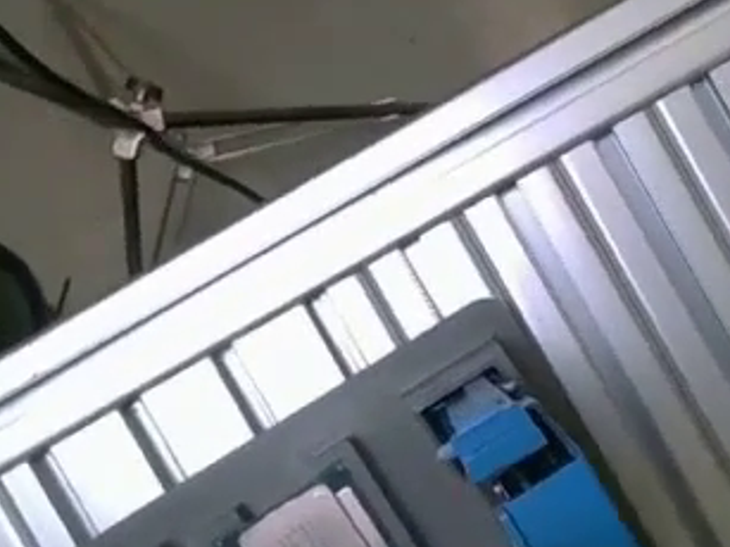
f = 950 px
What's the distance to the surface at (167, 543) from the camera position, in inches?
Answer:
13.3 in.
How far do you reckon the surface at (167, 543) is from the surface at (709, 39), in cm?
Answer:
27.3 cm.
